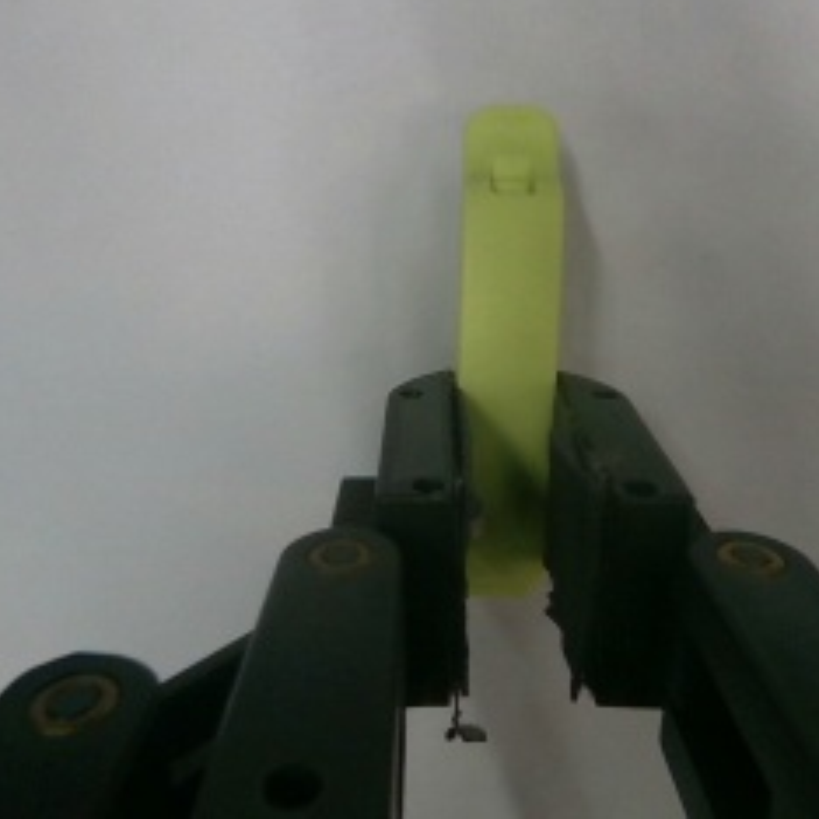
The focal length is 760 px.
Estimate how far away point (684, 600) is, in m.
0.07
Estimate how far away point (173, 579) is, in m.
0.12
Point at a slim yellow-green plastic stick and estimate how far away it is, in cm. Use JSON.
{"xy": [512, 141], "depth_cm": 8.6}
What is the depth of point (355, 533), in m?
0.07
